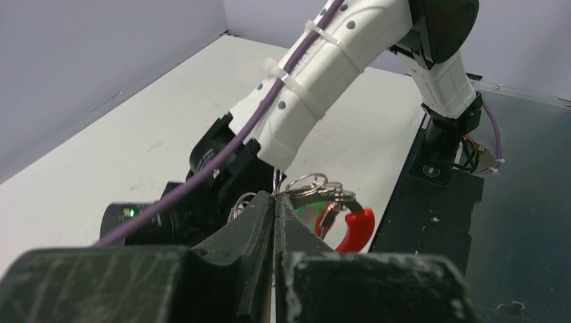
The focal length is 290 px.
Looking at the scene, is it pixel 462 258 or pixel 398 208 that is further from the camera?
pixel 398 208

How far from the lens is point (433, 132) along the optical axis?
1.818 feet

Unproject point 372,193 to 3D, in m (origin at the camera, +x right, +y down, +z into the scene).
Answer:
(0.160, 0.051, 0.528)

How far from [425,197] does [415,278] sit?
1.772ft

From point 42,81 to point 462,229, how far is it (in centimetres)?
87.6

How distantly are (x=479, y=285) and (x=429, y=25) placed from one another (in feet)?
1.206

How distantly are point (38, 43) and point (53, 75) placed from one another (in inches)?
2.71

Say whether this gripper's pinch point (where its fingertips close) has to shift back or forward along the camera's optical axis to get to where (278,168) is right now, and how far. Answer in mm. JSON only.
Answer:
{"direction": "forward", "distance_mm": 117}

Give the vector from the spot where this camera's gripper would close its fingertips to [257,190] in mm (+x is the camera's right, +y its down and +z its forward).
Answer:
(-19, 6, 115)

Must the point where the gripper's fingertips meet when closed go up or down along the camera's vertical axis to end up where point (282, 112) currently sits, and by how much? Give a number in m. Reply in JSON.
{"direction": "up", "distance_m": 0.062}

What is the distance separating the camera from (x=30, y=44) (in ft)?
1.904

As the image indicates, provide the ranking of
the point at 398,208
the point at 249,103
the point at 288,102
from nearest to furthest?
1. the point at 288,102
2. the point at 249,103
3. the point at 398,208

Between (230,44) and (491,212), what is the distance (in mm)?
835

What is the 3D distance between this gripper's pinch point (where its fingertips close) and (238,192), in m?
0.114

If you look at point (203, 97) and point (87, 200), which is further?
point (203, 97)

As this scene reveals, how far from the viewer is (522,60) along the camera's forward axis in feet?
2.201

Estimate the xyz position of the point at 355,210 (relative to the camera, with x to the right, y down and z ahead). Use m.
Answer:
(0.041, 0.026, 0.164)

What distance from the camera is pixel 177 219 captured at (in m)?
0.251

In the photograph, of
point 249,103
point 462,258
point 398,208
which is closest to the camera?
point 249,103

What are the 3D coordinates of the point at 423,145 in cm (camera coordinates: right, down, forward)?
(28.0, -3.9, 58.4)

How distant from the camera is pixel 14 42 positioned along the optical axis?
0.559m

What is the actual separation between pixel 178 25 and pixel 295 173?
631mm

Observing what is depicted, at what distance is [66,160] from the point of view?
0.626 m

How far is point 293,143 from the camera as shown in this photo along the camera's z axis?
26.6 cm

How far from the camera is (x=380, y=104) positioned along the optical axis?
0.694 metres

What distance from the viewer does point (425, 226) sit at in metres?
0.477
